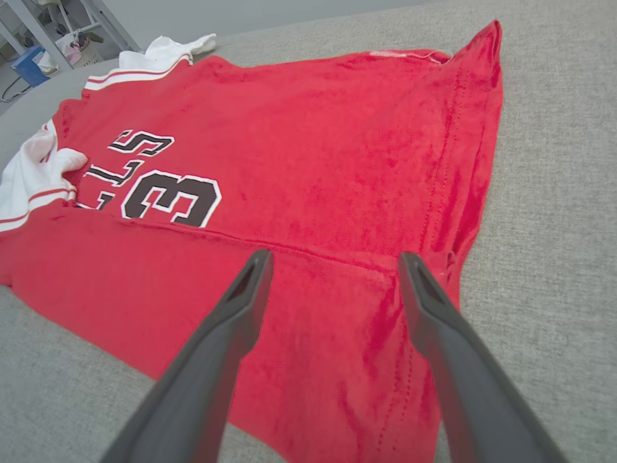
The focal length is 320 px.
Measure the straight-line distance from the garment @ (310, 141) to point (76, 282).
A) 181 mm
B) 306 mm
A
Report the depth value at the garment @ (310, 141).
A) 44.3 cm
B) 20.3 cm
B
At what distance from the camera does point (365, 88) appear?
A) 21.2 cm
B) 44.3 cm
A
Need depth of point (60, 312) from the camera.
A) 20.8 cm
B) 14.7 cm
A
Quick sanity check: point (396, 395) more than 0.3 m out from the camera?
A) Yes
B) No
B
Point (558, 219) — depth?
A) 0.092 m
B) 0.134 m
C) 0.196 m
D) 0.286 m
B
